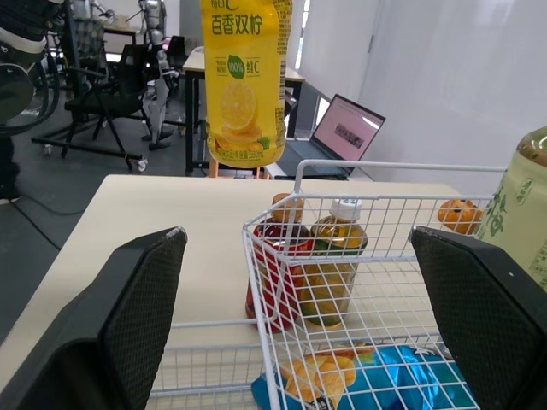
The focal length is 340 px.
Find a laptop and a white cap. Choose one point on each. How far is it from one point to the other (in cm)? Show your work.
Laptop: at (348, 127), depth ~ 113.0 cm
White cap: at (346, 209), depth ~ 32.7 cm
Gap across the image ~ 32.3 cm
Depth gap = 113.0 - 32.7 = 80.3 cm
Straight-line distance = sqrt(gap across the image**2 + depth gap**2) = sqrt(32.3**2 + 80.3**2) = 86.6 cm
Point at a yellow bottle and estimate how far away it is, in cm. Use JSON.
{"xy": [338, 237], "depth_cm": 33.7}
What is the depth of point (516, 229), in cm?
16.8
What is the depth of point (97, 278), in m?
0.066
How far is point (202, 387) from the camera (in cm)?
30.3
